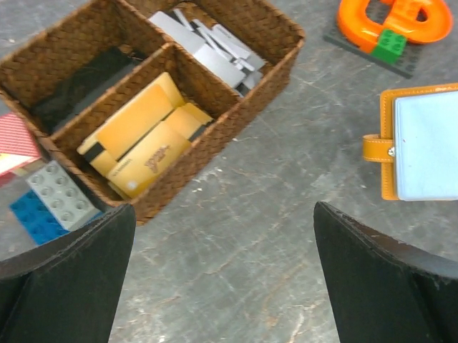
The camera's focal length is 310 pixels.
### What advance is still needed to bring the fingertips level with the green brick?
The green brick: 28.1 centimetres.

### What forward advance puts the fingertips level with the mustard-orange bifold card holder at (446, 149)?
That'd be 9.1 centimetres.

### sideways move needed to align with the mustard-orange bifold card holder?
Looks like 18.1 centimetres to the right.

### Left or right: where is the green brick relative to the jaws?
Right.

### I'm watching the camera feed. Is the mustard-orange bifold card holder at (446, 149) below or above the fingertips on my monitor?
In the image, the mustard-orange bifold card holder at (446, 149) is above the fingertips.

